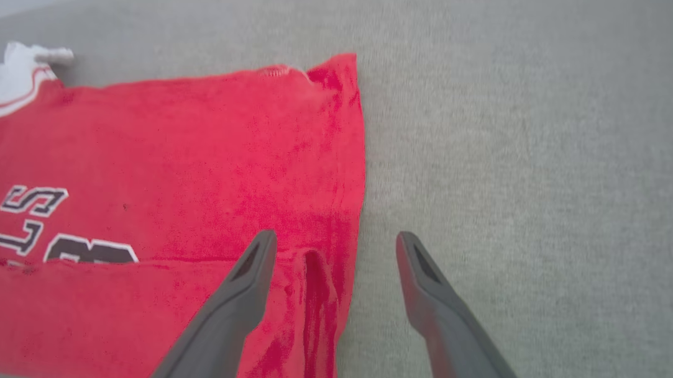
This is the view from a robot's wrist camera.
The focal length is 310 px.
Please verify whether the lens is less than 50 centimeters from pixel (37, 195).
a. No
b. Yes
b
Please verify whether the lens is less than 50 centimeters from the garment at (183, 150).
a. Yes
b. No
a
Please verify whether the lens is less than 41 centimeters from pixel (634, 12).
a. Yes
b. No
a
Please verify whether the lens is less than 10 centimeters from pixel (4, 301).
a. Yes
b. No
b
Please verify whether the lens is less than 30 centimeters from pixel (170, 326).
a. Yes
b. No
a
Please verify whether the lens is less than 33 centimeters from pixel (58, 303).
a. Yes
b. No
a
